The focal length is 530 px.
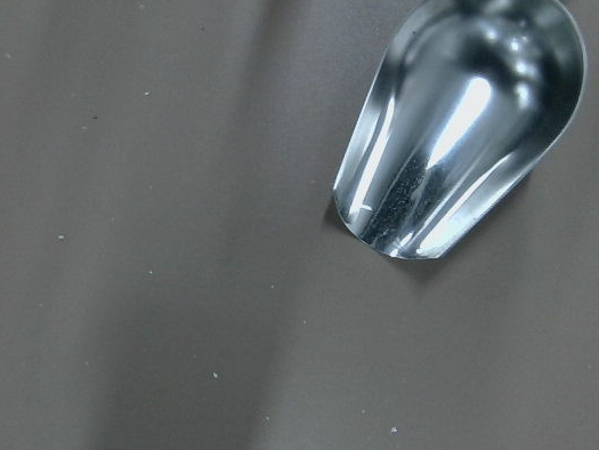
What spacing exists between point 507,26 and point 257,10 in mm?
138

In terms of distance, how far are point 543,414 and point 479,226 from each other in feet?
0.353

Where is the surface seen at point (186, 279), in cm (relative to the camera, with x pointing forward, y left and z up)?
(29.7, 6.4, -3.1)

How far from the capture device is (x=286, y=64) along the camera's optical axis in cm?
30.9

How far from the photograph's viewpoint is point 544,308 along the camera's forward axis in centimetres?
29.3

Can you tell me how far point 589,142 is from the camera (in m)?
0.302

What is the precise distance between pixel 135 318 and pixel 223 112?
0.418ft

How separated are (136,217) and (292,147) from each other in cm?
9.8

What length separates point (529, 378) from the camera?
28.9cm

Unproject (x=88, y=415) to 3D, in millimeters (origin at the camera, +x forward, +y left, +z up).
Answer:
(289, 118, -106)

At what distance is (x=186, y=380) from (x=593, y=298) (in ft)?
0.755

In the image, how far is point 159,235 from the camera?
299 mm

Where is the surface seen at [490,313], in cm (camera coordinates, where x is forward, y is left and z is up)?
(29.3, -10.5, -4.9)

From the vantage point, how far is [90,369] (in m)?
0.292

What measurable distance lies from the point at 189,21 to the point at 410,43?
13.0 cm

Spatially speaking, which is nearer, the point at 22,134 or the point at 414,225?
the point at 414,225

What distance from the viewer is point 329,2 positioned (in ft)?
1.025

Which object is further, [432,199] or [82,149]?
[82,149]

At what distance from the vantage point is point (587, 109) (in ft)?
0.997

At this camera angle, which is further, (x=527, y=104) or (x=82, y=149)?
(x=82, y=149)

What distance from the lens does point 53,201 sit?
0.302 meters
